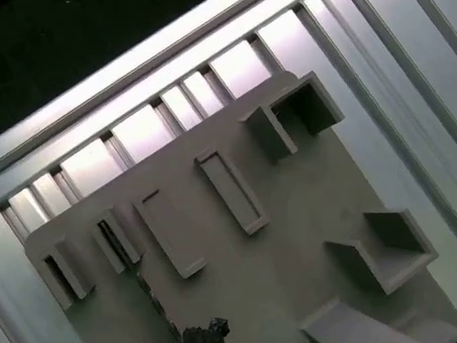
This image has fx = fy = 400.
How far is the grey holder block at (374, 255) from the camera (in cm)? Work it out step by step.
Actual size ≈ 4.8 cm
Endpoints: (349, 274), (416, 225)
Size in pixels = √((416 − 349)² + (274 − 225)²) = 83 px
Distance = focal length × actual size ÷ size in pixels = 400 × 4.8 ÷ 83 = 23.1 cm
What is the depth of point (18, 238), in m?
0.254
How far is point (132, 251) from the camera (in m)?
0.227
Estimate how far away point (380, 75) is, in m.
0.273
